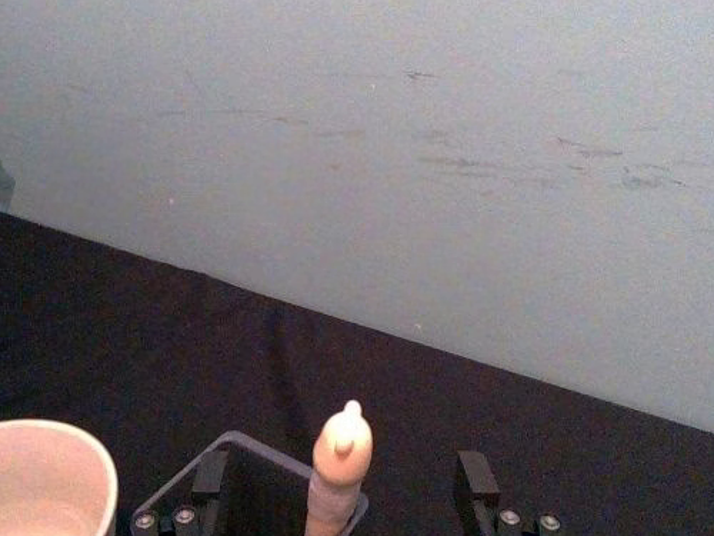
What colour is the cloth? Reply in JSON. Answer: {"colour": "black"}
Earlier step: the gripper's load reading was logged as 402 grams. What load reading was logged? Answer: The logged load reading was 402 grams.
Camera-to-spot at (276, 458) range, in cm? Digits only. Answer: 19.9
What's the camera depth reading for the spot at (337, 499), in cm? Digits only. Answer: 16.4
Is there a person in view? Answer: No, there is no person in view.
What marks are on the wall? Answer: Dark scuffs and scratches
